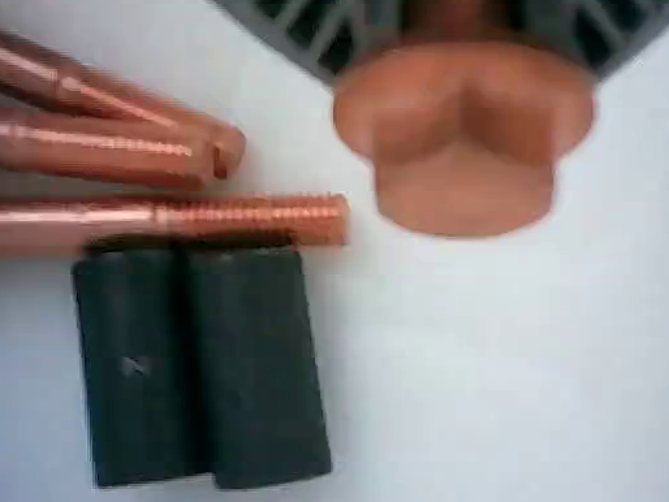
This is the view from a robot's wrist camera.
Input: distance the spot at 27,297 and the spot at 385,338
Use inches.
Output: Around 5.2 in
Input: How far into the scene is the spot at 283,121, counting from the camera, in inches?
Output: Around 8.3 in
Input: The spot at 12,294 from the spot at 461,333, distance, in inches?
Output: Around 6.5 in
